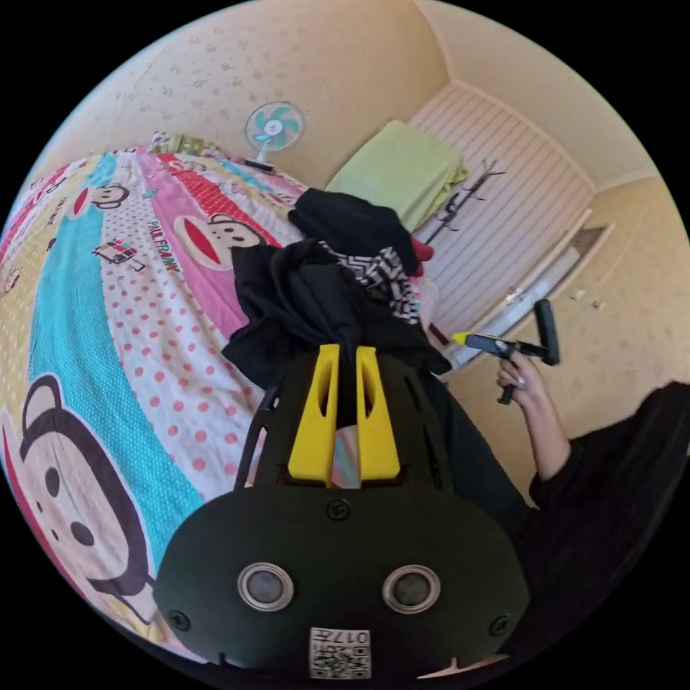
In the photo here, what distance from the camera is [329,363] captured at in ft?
0.354

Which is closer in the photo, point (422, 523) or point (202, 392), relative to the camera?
point (422, 523)

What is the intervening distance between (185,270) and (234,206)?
1.256 feet

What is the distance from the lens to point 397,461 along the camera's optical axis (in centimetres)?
6.4

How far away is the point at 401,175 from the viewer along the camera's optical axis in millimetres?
1569

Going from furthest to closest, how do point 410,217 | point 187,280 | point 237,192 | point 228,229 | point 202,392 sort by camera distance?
point 410,217 > point 237,192 > point 228,229 > point 187,280 > point 202,392

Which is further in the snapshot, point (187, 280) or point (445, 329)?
point (445, 329)

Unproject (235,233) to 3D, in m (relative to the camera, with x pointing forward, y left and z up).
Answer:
(0.372, 0.261, 0.268)

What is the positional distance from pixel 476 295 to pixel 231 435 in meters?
2.738

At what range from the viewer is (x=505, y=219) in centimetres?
153.1

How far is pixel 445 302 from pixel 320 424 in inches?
110.09

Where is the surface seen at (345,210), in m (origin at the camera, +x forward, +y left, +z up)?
(0.544, 0.013, 0.443)

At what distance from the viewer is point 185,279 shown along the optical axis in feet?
0.749

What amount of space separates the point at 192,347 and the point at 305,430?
0.623 ft

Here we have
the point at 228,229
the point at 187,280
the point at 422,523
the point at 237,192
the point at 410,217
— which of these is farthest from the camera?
the point at 410,217

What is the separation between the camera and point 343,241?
0.516 metres

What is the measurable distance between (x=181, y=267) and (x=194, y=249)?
6.8cm

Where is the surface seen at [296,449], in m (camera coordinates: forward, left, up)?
(0.067, 0.019, -0.035)

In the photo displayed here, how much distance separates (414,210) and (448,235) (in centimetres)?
50.3

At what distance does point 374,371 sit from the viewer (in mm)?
103

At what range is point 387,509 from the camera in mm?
46

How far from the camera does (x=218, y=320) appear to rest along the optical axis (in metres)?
0.225

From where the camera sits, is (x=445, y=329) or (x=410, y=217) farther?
(x=445, y=329)
